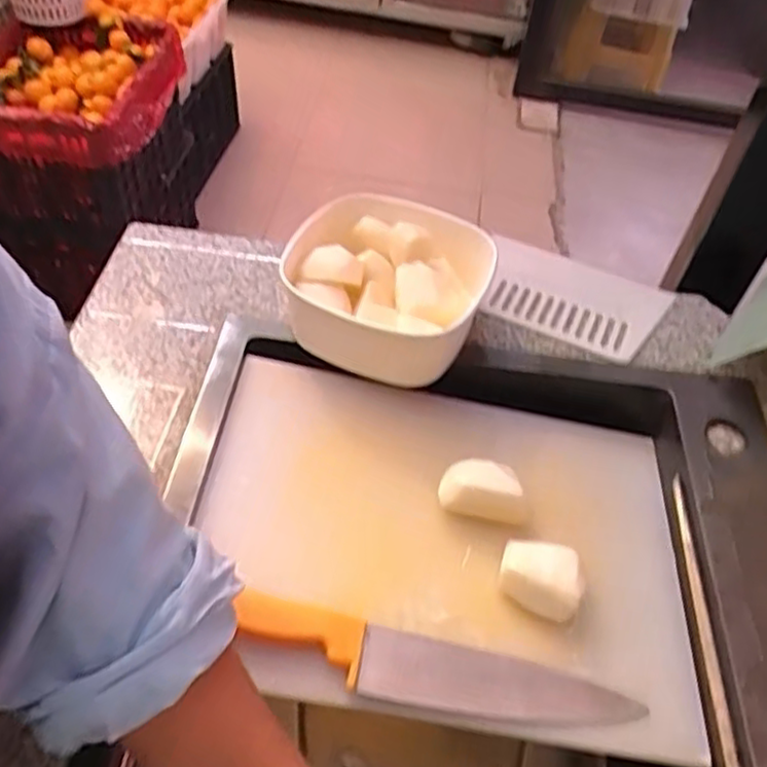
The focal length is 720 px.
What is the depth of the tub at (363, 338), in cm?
60.9
